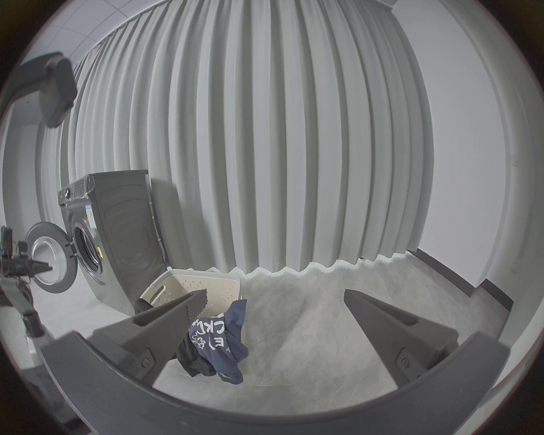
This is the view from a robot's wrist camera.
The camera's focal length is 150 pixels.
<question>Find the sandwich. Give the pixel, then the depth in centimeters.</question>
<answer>I can't tell, because I don't see any sandwich.</answer>
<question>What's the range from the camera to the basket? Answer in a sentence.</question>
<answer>I'd estimate 59.6 centimeters.</answer>
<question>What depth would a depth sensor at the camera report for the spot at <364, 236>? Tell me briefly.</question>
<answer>106.8 centimeters from the camera.</answer>
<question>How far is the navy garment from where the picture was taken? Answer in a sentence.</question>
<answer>I'd estimate 32.1 centimeters.</answer>
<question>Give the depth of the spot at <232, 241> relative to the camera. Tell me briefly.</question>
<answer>108.7 centimeters.</answer>
